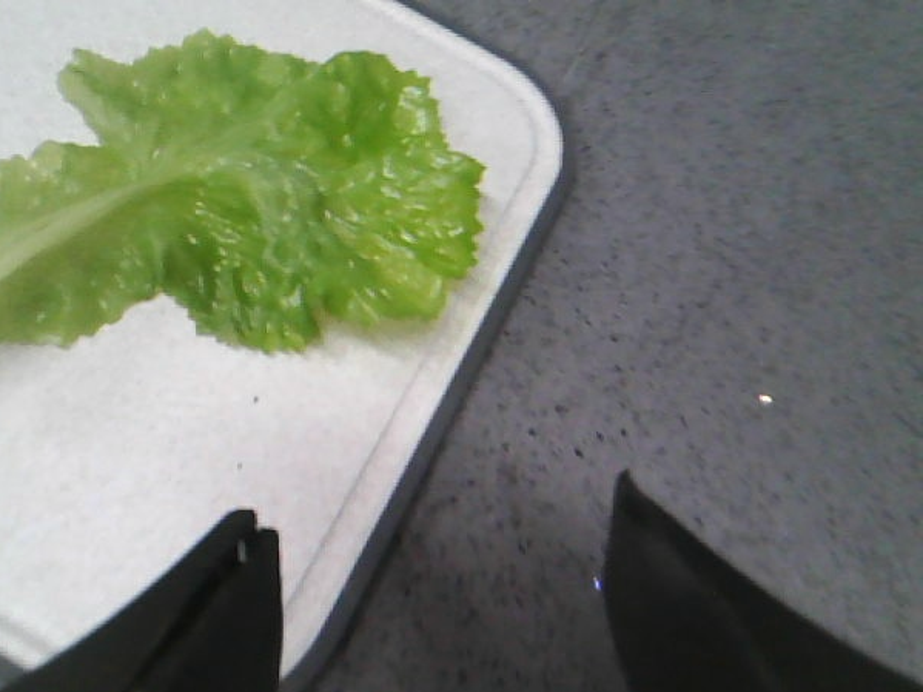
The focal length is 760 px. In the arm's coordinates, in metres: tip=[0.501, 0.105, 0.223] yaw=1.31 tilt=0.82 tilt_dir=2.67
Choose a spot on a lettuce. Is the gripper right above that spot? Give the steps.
Lettuce: pixel (278, 191)
Spot straight below the gripper: (361, 626)
Error right in the picture ≈ -0.031 m
Error up in the picture ≈ 0.112 m
Picture right, in the arm's axes = (cos(yaw), sin(yaw)) = (cos(1.31), sin(1.31)) = (0.258, 0.966)
Picture up, in the arm's axes = (-sin(yaw), cos(yaw)) = (-0.966, 0.258)
Move = error right × picture right + error up × picture up = -0.031 × (0.258, 0.966) + 0.112 × (-0.966, 0.258) = (-0.116, -0.001) m
Goal = tip + move = (0.501, 0.105) + (-0.116, -0.001) = (0.385, 0.104) m
Distance to move = √((-0.116)² + (-0.001)²) = 0.116 m
Lined up (within 0.02 m)? 0.116 ≥ 0.02, so no
